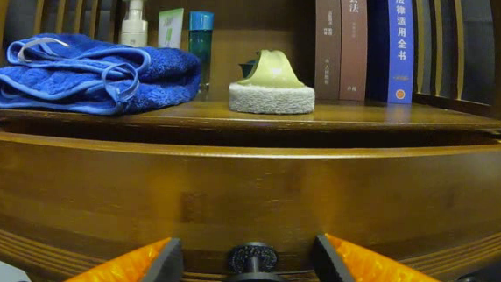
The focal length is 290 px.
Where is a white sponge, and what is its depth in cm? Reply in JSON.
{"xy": [261, 100], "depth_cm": 21.5}
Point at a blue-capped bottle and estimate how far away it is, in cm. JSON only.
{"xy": [198, 17], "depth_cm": 40.2}
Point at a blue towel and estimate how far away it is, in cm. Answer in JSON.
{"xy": [89, 69], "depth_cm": 19.0}
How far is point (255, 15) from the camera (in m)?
0.505
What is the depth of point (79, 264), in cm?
13.9
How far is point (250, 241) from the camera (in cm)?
14.0
